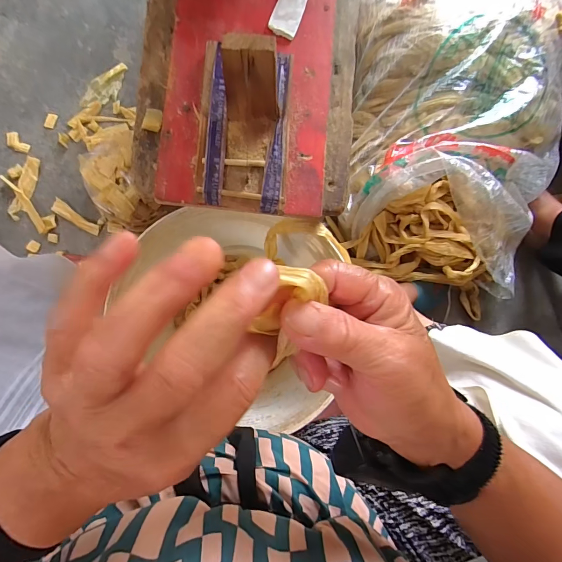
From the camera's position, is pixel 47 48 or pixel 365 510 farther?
pixel 47 48

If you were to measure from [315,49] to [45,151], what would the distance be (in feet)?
2.235

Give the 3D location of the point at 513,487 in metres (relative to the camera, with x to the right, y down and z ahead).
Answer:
(0.139, 0.123, 0.204)

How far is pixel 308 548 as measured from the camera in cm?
24.6

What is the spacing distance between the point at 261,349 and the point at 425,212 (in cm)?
64.6

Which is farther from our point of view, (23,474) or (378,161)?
(378,161)

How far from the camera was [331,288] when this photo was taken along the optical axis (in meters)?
0.169

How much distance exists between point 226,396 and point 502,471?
0.176m

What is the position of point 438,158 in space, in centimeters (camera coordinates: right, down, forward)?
(27.9, -21.6, 60.6)

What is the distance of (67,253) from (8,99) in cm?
37.4

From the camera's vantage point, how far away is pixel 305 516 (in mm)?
301

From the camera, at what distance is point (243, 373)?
148 millimetres

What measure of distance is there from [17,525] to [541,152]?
95.7 cm

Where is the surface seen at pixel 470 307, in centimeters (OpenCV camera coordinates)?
(45.5, 6.3, 82.2)

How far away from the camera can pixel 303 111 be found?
14.21 inches

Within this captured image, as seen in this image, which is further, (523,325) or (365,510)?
(523,325)

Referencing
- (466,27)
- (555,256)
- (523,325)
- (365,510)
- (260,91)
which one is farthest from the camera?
(523,325)

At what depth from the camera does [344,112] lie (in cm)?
37.8

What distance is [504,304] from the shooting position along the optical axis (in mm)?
848

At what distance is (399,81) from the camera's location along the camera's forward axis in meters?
0.691

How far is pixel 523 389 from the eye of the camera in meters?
0.399

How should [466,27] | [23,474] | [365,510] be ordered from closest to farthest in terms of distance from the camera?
[23,474] < [365,510] < [466,27]

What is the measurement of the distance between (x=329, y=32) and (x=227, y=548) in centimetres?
47.6
